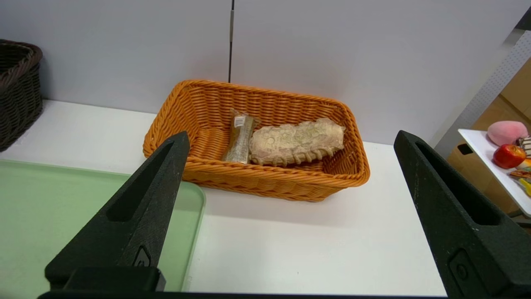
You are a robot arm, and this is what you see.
Question: Please state where the pale bread-like loaf is relative to the camera as three numbers (x, y, z) in cm, using axes x right, y down, z forward.
Answer: [4.4, -1.7, 41.6]

Question: Camera-frame coordinates of the wrapped snack bar (x right, y down, z forward), in cm?
Answer: [-4.3, -2.0, 41.4]

